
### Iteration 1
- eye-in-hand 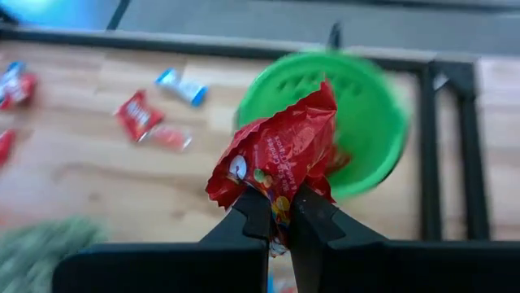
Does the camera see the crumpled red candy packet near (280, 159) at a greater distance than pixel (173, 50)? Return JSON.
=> {"answer": false}
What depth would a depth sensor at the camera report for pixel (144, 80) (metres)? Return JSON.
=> {"answer_m": 0.478}

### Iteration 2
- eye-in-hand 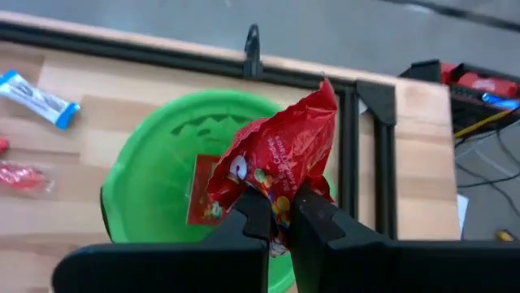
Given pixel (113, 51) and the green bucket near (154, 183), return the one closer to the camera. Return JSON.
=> {"answer": "green bucket near (154, 183)"}
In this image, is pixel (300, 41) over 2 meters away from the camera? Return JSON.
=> {"answer": false}
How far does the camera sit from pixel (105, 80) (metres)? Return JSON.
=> {"answer_m": 0.334}
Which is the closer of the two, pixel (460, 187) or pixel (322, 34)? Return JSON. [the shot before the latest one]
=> {"answer": "pixel (460, 187)"}

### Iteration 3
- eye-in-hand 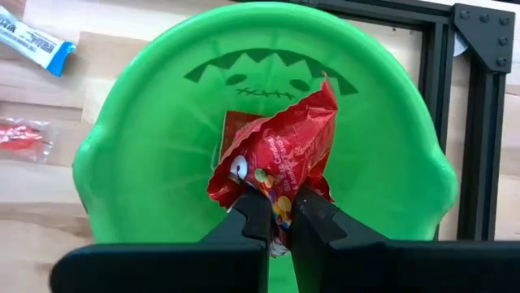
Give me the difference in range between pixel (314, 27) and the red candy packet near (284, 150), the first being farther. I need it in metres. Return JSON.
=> {"answer_m": 0.038}
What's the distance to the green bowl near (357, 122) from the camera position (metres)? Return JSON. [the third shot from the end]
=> {"answer_m": 0.339}
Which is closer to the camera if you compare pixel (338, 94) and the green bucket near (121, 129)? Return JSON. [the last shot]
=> {"answer": "green bucket near (121, 129)"}
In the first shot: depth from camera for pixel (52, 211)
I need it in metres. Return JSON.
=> {"answer_m": 0.413}
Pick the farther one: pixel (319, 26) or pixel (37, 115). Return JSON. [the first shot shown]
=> {"answer": "pixel (319, 26)"}
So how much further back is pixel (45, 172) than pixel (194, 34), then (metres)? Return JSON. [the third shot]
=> {"answer_m": 0.118}
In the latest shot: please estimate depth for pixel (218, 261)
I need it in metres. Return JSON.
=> {"answer_m": 0.034}
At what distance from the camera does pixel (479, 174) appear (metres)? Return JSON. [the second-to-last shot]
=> {"answer_m": 1.317}
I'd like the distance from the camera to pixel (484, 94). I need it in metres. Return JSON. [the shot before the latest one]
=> {"answer_m": 0.917}
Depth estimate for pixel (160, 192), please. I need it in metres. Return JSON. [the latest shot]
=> {"answer_m": 0.165}
